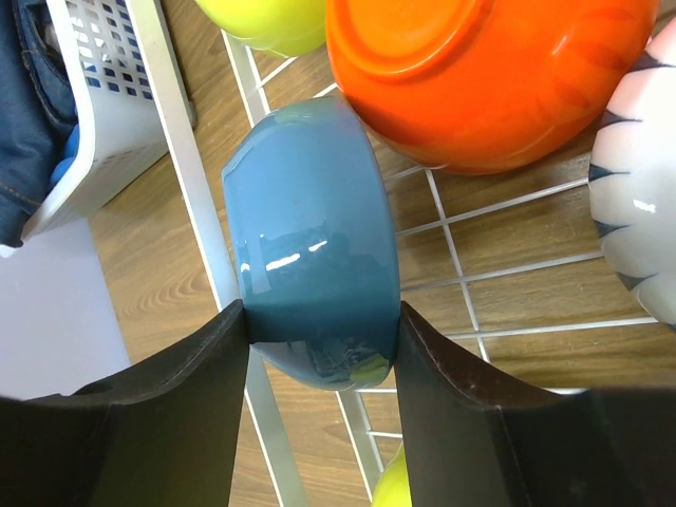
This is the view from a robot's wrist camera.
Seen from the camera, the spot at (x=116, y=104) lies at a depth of 28.0 centimetres.
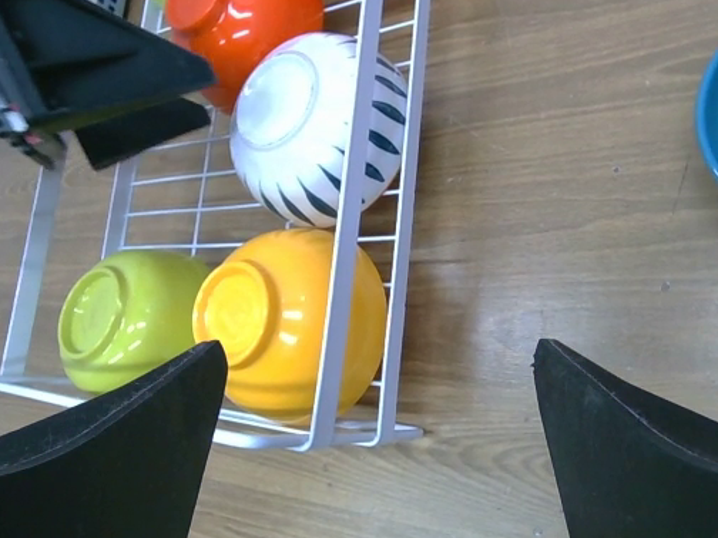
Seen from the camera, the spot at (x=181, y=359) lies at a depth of 13.2 centimetres.
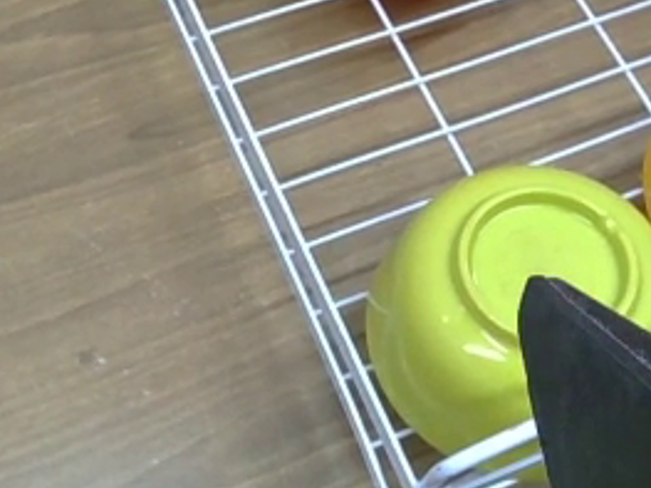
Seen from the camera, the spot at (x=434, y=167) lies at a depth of 43.9 centimetres.
